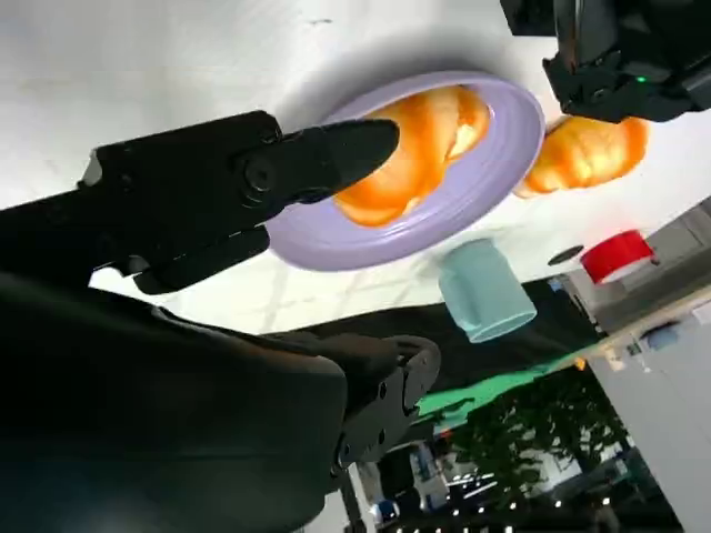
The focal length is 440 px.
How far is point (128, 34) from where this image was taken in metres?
0.17

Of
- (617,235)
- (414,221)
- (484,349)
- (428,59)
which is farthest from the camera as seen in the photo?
(484,349)

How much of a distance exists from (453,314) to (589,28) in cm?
36.2

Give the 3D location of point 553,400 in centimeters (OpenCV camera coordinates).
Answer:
(178.2, 117.3, 390.4)

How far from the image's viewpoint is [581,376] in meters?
3.85

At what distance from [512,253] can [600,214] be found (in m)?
0.12

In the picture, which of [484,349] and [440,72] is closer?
[440,72]

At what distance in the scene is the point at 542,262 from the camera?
0.67m

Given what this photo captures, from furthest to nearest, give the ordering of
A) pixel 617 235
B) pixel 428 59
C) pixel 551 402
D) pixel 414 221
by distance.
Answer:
1. pixel 551 402
2. pixel 617 235
3. pixel 414 221
4. pixel 428 59

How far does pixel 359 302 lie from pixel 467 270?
5.53 inches

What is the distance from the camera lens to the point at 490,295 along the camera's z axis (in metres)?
0.47

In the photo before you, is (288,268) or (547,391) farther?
(547,391)

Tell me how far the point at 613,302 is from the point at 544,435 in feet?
8.42

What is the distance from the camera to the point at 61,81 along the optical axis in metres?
0.18

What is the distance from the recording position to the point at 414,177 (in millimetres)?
245

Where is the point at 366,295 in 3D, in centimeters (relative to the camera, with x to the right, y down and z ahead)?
(1.2, 3.1, 53.1)

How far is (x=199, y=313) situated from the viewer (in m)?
0.41

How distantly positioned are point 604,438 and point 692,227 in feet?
9.07

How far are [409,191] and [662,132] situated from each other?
0.31 meters

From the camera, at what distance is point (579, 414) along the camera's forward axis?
12.524 feet

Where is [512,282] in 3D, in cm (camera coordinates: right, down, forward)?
(17.2, 1.3, 47.8)

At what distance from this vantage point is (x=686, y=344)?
177.3cm

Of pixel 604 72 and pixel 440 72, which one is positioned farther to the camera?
pixel 440 72
